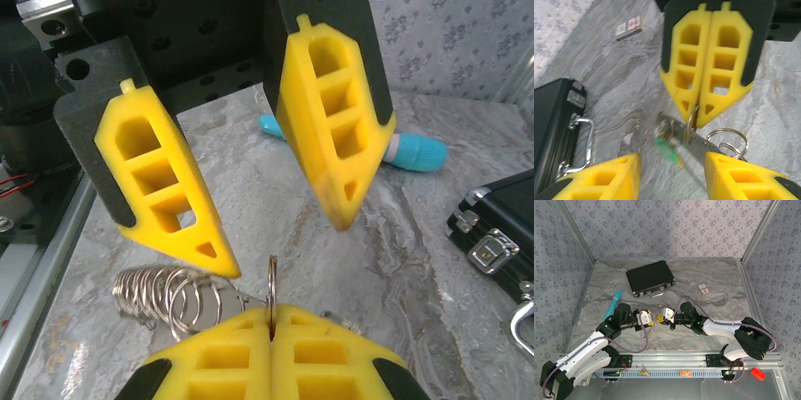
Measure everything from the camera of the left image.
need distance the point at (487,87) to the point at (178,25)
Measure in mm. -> 773
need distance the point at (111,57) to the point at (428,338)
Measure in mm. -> 281
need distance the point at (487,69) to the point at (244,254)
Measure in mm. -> 656
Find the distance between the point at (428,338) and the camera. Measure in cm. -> 25.6
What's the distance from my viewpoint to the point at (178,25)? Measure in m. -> 0.097
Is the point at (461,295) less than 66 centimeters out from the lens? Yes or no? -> yes
